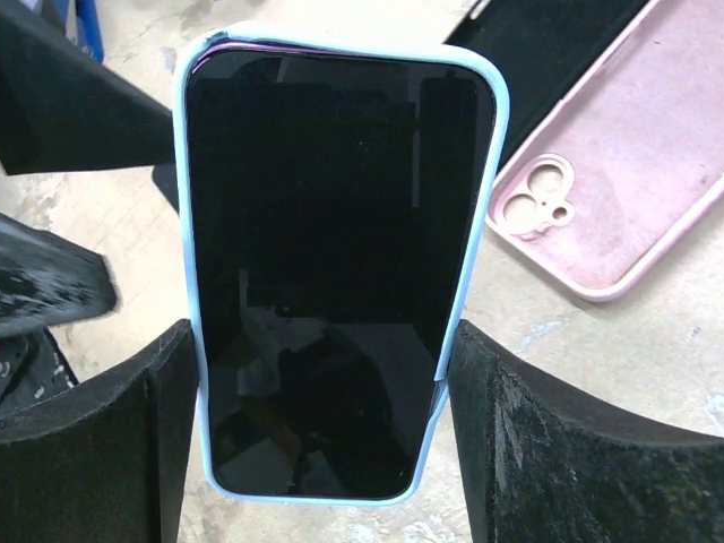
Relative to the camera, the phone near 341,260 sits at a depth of 0.125 m.
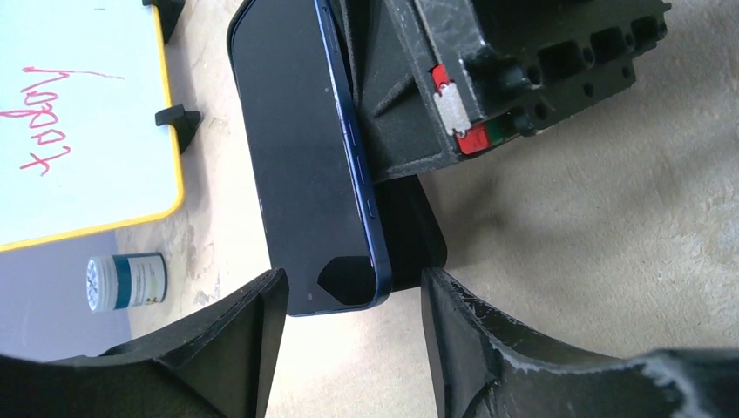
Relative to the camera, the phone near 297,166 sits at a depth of 0.159 m.
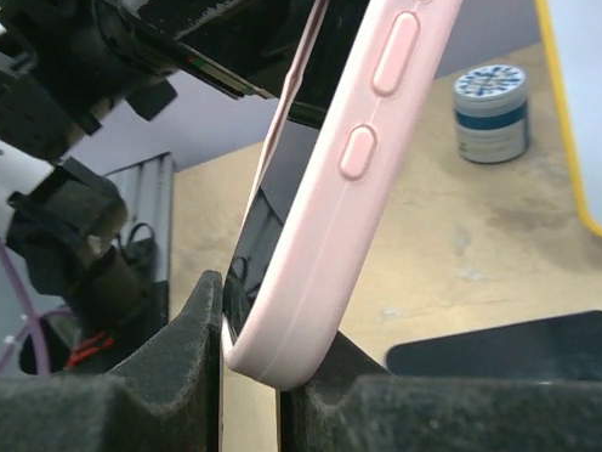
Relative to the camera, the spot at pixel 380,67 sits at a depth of 0.070 m.
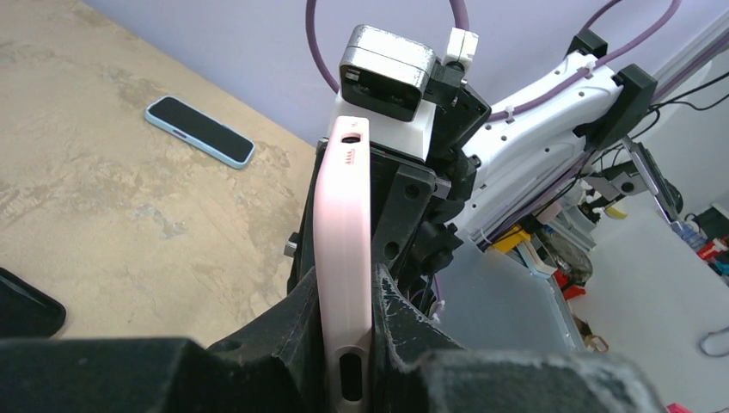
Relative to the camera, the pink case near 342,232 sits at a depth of 0.076 m.
